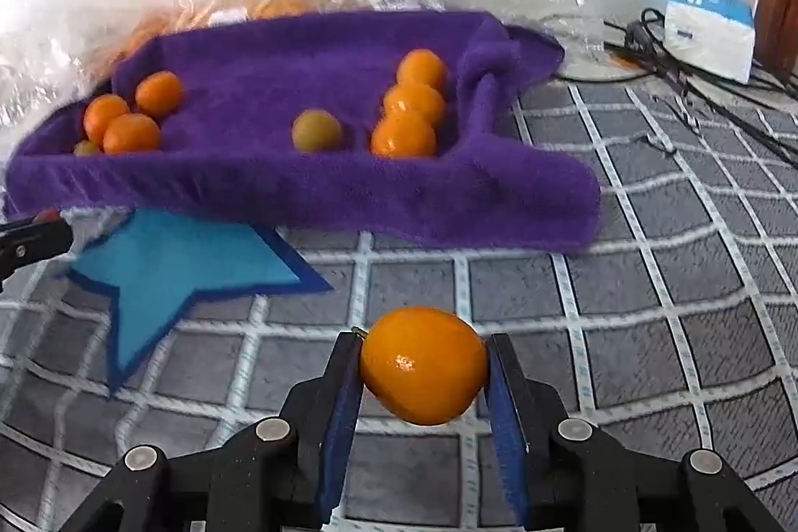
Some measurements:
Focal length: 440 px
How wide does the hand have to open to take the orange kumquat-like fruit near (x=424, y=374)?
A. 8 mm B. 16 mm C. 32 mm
C
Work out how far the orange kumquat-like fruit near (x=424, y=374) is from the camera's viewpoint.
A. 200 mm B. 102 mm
B
